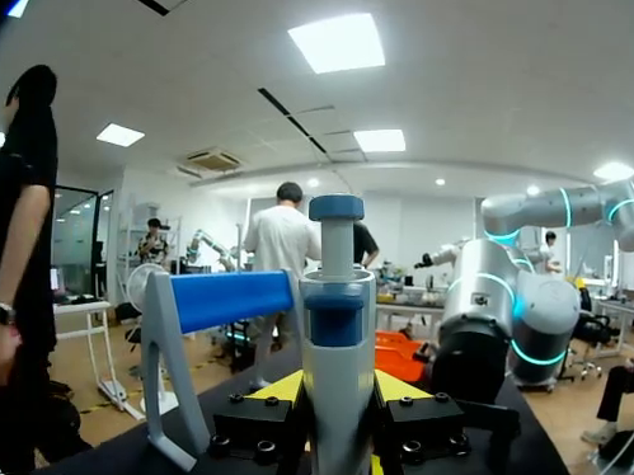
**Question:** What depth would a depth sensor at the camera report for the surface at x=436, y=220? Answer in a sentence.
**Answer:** That's 5117 millimeters.

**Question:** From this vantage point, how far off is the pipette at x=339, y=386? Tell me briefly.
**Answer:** Estimated at 79 millimeters.

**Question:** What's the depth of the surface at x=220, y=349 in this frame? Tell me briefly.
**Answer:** Roughly 2677 millimeters.

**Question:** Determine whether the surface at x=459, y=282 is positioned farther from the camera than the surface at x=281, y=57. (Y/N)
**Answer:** N

